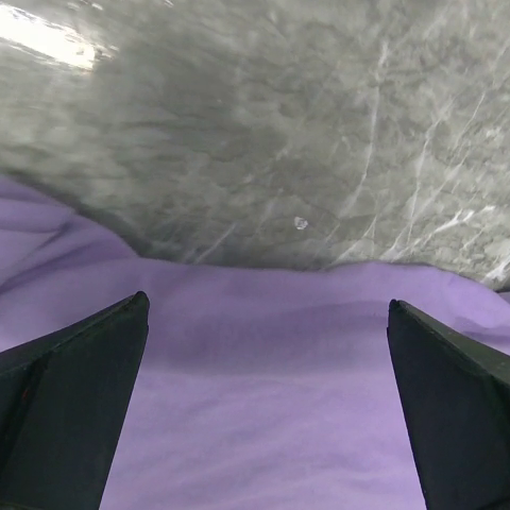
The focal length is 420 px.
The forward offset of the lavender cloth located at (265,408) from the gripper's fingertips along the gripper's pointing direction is 0.2 inches.
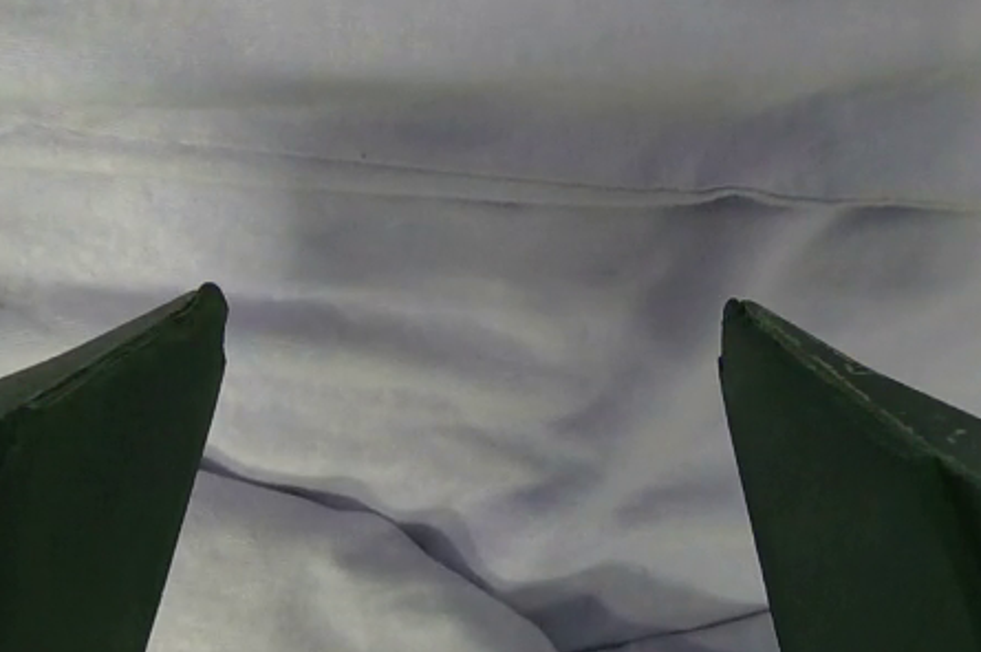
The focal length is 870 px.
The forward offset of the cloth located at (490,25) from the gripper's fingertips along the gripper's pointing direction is 1.7 inches.
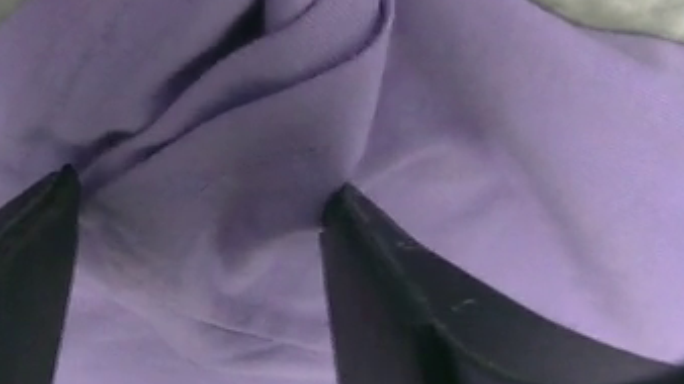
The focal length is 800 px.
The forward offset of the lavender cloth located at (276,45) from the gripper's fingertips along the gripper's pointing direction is 0.4 inches.
